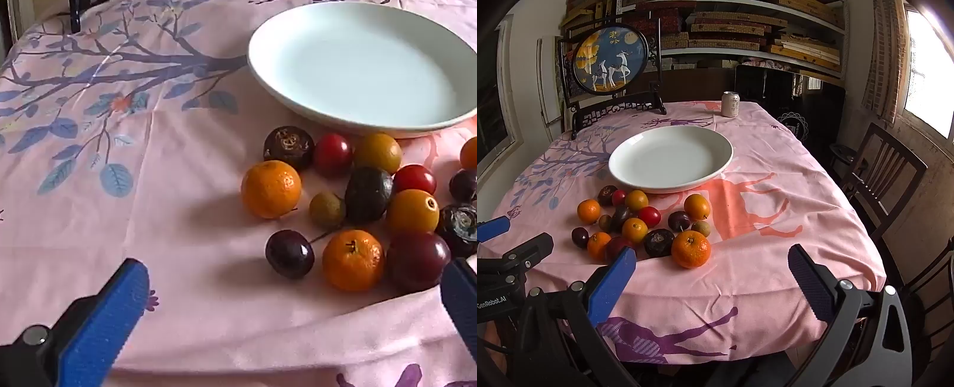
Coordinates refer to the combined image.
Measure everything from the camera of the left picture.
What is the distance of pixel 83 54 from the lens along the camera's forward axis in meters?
0.46

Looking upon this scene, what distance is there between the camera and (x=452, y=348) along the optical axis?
0.17 m

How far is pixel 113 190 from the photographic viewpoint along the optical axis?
282 mm

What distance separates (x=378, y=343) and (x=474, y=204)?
5.76 inches

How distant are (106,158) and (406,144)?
26.3 cm

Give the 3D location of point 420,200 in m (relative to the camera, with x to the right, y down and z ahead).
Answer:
(0.114, 0.006, 0.207)

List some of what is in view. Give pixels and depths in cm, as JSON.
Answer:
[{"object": "empty white plate", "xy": [369, 68], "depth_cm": 35.0}]

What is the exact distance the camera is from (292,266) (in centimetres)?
20.6

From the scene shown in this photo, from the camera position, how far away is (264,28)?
37.0 cm

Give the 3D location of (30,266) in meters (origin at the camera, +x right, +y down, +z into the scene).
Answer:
(-0.160, 0.058, 0.239)

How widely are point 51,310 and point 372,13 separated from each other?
18.47 inches

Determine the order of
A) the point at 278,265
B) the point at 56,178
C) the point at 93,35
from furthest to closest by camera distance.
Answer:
the point at 93,35 → the point at 56,178 → the point at 278,265

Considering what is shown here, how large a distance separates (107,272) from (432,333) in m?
0.20

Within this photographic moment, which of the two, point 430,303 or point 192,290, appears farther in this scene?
point 192,290

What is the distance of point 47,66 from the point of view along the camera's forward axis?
0.45 meters

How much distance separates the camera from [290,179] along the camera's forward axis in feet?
0.77

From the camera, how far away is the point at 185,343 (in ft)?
0.65

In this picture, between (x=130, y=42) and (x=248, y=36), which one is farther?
(x=130, y=42)
